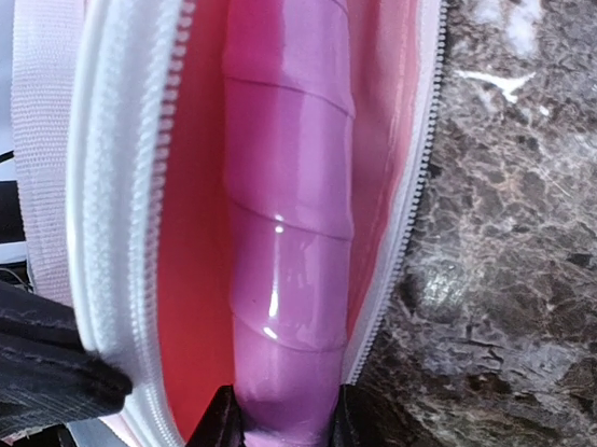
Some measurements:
- distance camera to pixel [261, 301]: 70 millimetres
- pixel [286, 387] camera range: 72 millimetres
- pixel [259, 271] depth (from camera): 69 millimetres
- pixel [247, 236] distance from viewpoint: 69 millimetres
- pixel [525, 435] distance from viewpoint: 69 millimetres
- pixel [530, 396] distance from lens: 68 millimetres
- pixel [276, 192] range from camera: 65 millimetres
